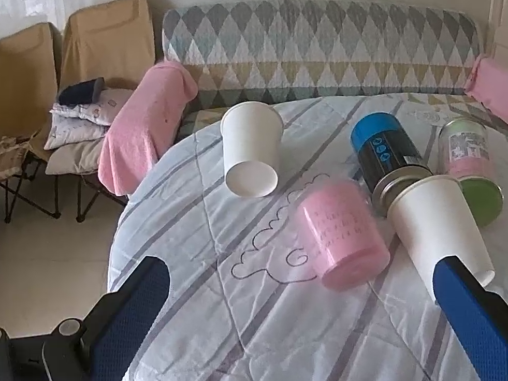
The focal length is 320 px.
the white paper cup located at (249, 126) len - 0.102 m
object width the pink cup located at (342, 240) - 0.056 m
the white paper cup located at (249, 126) or the pink cup located at (342, 240) in front - the pink cup
the white paper cup located at (249, 126) grip opening - 0.055 m
the pink cup located at (342, 240) end-to-end length - 0.083 m
range the pink cup located at (342, 240) to the white paper cup located at (249, 126) - 0.162 m
